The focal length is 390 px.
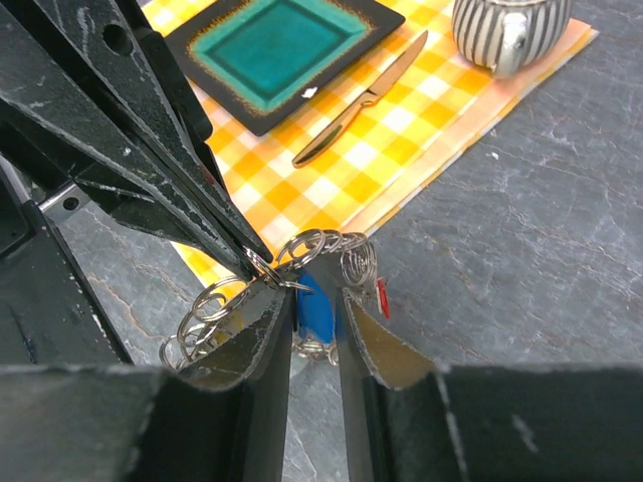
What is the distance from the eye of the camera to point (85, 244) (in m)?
0.38

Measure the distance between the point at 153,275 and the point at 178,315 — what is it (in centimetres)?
4.9

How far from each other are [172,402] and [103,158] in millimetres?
99

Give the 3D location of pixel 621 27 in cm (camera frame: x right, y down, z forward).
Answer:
(29.8, -21.2, 38.6)

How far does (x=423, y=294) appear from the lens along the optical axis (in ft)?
1.00

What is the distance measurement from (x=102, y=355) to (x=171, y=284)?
7.9 centimetres

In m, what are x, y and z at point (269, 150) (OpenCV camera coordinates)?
(-0.049, -0.090, 0.386)

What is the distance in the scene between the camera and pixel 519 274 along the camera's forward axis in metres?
0.30

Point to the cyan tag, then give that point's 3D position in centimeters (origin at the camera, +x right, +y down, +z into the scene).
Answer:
(317,312), at (-0.1, 2.7, 15.0)

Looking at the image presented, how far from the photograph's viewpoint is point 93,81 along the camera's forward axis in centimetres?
11.7

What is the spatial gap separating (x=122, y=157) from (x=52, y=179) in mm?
68

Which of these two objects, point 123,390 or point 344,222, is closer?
point 123,390

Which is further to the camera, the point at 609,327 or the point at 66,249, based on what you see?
the point at 66,249

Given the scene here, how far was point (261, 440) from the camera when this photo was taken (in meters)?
0.07

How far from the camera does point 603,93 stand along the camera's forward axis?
35.6 centimetres

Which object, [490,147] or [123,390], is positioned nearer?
[123,390]

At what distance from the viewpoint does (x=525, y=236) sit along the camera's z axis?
0.31m

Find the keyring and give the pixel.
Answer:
(311, 246)

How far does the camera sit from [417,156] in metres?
0.35
